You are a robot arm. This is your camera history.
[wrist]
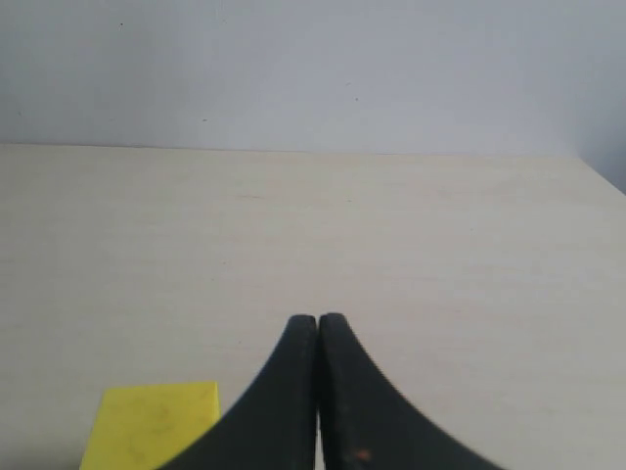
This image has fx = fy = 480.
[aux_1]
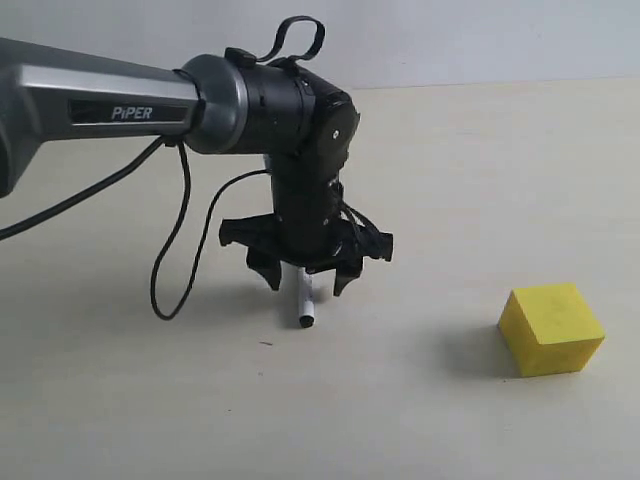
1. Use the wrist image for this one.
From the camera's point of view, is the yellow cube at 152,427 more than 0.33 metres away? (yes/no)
No
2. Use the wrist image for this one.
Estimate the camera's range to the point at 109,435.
0.210 metres
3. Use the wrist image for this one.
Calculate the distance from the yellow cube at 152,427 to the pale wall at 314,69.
0.502 metres
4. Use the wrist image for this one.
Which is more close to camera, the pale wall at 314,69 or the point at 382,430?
The point at 382,430
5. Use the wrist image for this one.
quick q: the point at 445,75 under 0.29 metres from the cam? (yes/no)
No
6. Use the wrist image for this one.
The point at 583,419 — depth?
0.307 metres
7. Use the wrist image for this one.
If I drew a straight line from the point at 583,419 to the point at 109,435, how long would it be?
0.279 metres
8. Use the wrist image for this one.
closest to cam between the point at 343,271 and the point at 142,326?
The point at 142,326
